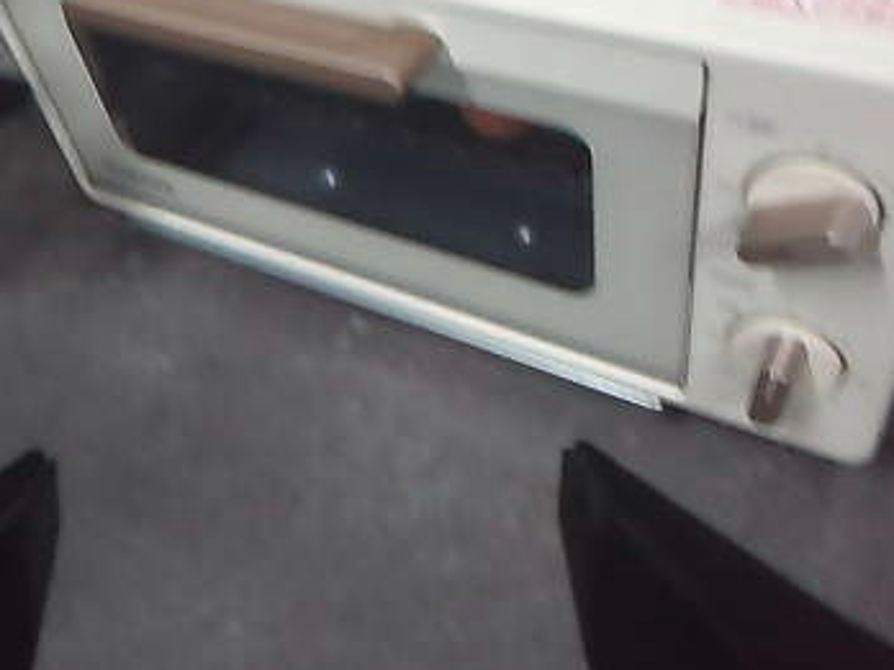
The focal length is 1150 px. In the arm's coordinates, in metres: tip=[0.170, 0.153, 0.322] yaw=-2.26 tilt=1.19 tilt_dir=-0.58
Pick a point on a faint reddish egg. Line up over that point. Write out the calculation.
Faint reddish egg: pixel (491, 127)
Where the gripper would land: below the picture
Gap right in the picture ≈ 0.025 m
Gap up in the picture ≈ 0.228 m
Picture right, in the arm's axes = (cos(yaw), sin(yaw)) = (cos(-2.26), sin(-2.26)) = (-0.636, -0.772)
Picture up, in the arm's axes = (-sin(yaw), cos(yaw)) = (0.772, -0.636)
Move = gap right * picture right + gap up * picture up = 0.025 * (-0.636, -0.772) + 0.228 * (0.772, -0.636) = (0.160, -0.164) m
New position = tip + move = (0.170, 0.153) + (0.160, -0.164) = (0.330, -0.011) m
Distance to move = sqrt(0.160^2 + (-0.164)^2) = 0.229 m
Already lined up (within 0.02 m)? 0.229 >= 0.02, so no
